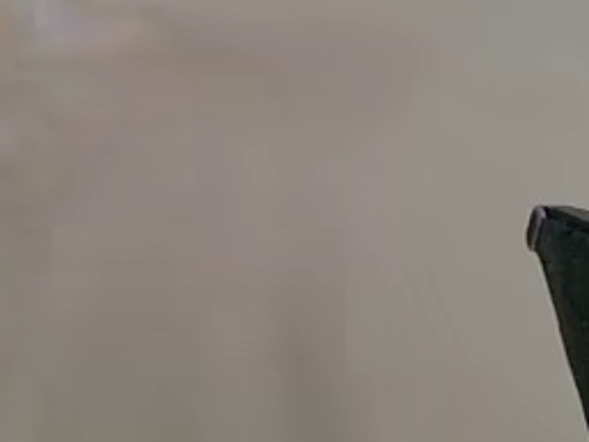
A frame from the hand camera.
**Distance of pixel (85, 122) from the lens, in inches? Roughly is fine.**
The camera is 13 inches from pixel (85, 122).

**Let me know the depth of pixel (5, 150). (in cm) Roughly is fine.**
I'd estimate 32 centimeters.

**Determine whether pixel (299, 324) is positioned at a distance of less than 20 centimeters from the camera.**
No

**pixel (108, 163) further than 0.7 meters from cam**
No

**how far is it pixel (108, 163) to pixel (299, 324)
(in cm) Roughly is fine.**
It comes to 11 centimeters.

